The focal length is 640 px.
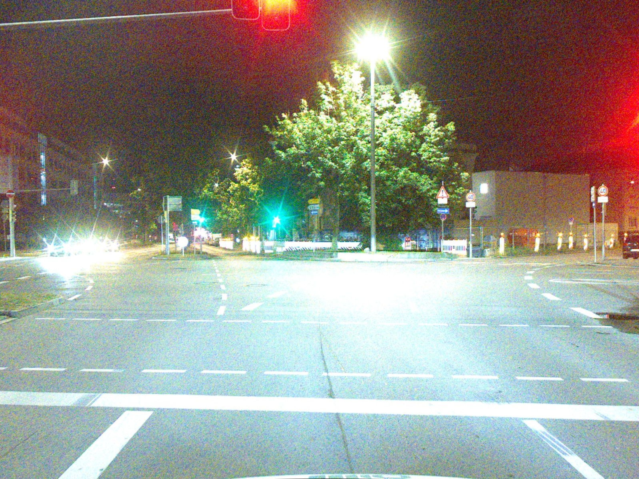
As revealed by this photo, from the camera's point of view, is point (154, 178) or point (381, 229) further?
point (154, 178)

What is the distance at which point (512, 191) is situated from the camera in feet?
249

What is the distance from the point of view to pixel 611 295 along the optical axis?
1554 cm

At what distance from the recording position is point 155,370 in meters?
7.48

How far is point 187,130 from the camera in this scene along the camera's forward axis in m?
61.0

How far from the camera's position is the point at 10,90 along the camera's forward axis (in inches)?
521

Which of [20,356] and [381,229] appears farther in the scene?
[381,229]

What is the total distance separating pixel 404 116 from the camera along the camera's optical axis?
43550mm

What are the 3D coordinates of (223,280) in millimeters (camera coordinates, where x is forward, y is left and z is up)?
(22438, 3351, -1333)

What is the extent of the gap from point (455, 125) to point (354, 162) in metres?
10.7

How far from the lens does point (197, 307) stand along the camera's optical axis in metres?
13.8

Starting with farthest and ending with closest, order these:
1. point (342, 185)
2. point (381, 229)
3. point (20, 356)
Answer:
point (381, 229) → point (342, 185) → point (20, 356)

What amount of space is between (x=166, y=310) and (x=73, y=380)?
21.3 ft

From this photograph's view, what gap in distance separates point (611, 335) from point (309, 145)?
109 ft

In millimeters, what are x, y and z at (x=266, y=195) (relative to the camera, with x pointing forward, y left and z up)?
(56922, 4660, 3717)

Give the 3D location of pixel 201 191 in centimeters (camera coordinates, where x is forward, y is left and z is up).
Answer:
(6050, 1107, 435)

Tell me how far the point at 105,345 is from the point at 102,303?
6029 millimetres

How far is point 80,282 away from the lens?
71.6 feet

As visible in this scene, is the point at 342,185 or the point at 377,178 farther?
the point at 377,178

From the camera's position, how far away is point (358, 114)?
43480 mm

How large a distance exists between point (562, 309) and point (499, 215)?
64029mm

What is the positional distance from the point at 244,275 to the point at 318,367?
17.2 meters

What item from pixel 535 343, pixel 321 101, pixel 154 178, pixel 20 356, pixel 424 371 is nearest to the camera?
pixel 424 371
